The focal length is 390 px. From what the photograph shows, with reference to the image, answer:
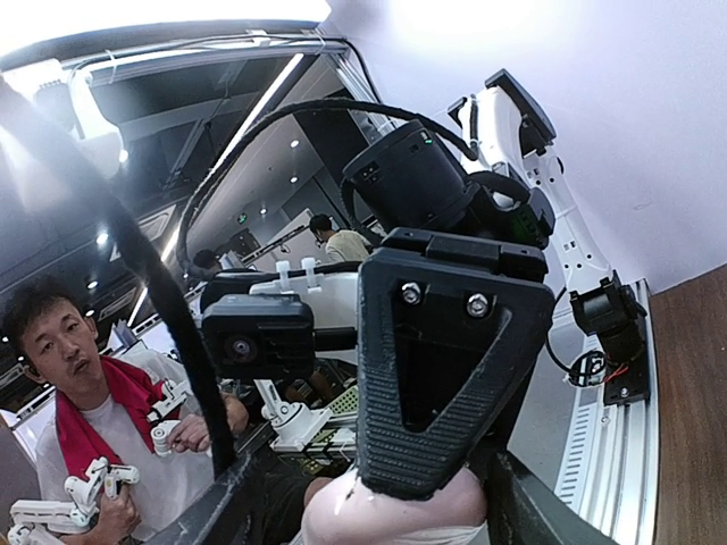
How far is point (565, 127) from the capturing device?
575mm

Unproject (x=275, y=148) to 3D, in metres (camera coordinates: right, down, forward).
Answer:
(-1.017, -1.326, 3.976)

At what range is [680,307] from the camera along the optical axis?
47.8 cm

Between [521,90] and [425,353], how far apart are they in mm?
399

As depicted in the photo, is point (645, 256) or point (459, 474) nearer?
point (459, 474)

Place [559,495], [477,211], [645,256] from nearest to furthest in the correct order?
[477,211]
[559,495]
[645,256]

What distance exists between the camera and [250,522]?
79mm

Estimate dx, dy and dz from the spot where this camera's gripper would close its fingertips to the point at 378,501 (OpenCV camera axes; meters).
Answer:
(0.000, -0.005, -0.020)

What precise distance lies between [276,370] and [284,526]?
2.286ft

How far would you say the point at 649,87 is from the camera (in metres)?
0.463

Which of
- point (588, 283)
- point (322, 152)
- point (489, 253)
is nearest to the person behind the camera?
point (489, 253)

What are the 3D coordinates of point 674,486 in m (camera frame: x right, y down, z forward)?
(0.311, 0.220, 0.262)

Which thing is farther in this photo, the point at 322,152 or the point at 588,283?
the point at 322,152

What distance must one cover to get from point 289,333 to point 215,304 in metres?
0.036

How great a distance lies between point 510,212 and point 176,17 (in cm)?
47.7

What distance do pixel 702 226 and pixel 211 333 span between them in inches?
29.49

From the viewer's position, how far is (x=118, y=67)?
348 millimetres

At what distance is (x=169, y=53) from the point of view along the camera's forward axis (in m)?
0.394

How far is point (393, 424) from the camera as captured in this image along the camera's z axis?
8.3 cm

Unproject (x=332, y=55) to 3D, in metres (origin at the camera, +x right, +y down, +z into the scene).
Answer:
(-0.076, -0.447, 0.716)

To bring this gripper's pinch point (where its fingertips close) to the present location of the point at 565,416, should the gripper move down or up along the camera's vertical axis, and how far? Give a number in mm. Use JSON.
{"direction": "down", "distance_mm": 155}

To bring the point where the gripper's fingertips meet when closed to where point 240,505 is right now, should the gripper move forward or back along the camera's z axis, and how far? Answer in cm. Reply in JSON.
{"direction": "back", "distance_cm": 1.9}

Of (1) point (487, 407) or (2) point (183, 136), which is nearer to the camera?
(1) point (487, 407)

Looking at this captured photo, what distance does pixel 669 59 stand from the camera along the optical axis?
1.384ft

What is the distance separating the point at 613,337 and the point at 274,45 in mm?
686

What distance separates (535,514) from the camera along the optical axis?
0.200 feet

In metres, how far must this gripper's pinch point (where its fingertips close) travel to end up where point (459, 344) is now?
0.049
